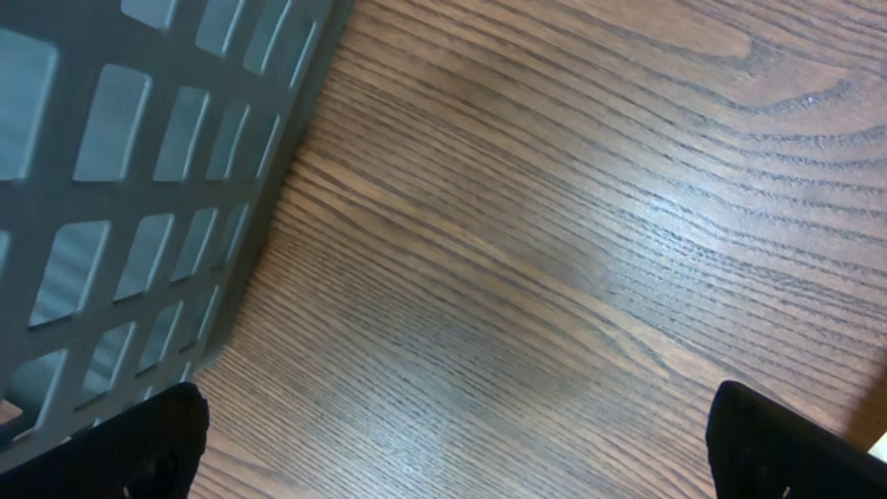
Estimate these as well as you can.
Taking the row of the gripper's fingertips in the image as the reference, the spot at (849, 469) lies below it.
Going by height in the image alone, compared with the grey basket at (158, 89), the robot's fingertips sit lower.
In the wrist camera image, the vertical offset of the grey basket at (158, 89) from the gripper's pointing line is 5.8 cm up.
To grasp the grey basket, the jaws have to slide left.
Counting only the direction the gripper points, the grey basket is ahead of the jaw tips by 5.9 cm.
